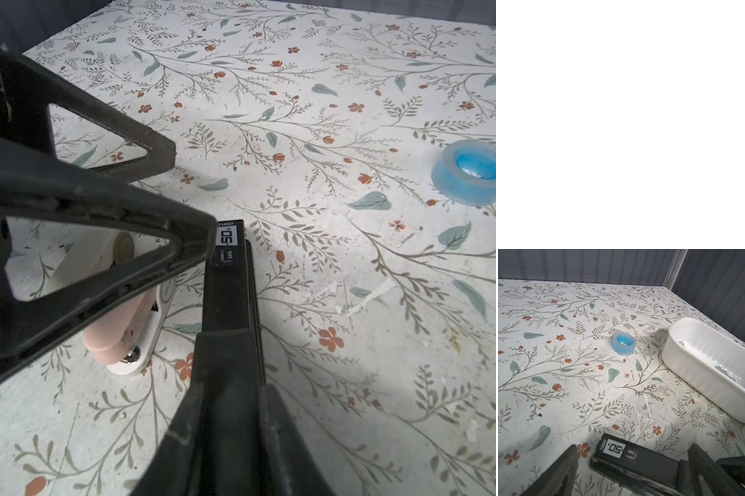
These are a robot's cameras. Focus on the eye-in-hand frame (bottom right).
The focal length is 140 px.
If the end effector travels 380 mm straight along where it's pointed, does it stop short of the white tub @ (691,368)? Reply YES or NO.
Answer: NO
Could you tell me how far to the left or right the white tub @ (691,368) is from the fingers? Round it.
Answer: 11 cm right
